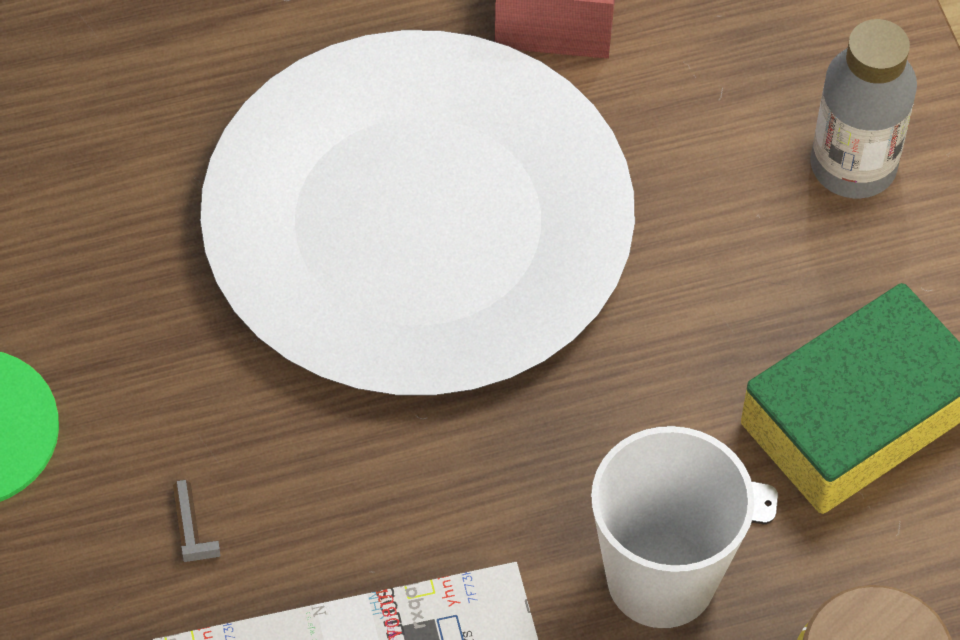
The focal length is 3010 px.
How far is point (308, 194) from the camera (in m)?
1.56
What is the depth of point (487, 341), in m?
1.51
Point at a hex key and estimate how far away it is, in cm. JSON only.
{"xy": [190, 526], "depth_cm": 145.5}
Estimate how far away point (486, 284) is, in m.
1.53
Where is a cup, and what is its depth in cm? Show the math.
Pixel: (669, 521)
Endpoints: (599, 540), (753, 509)
Size in the image = sqrt((753 - 599)^2 + (540 - 509)^2) = 157 px
Actual size ≈ 7.2 cm
Depth = focal length * actual size / size in the image = 3010 * 7.2 / 157 = 138.0 cm
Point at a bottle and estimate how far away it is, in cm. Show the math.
Pixel: (864, 112)
Endpoints: (821, 99), (909, 117)
Size in the image = sqrt((909 - 821)^2 + (117 - 99)^2) = 90 px
Actual size ≈ 4.5 cm
Depth = focal length * actual size / size in the image = 3010 * 4.5 / 90 = 150.5 cm
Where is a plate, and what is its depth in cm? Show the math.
Pixel: (417, 212)
Endpoints: (201, 213), (633, 213)
Size in the image = 633 - 201 = 432 px
Actual size ≈ 22.1 cm
Depth = focal length * actual size / size in the image = 3010 * 22.1 / 432 = 154.0 cm
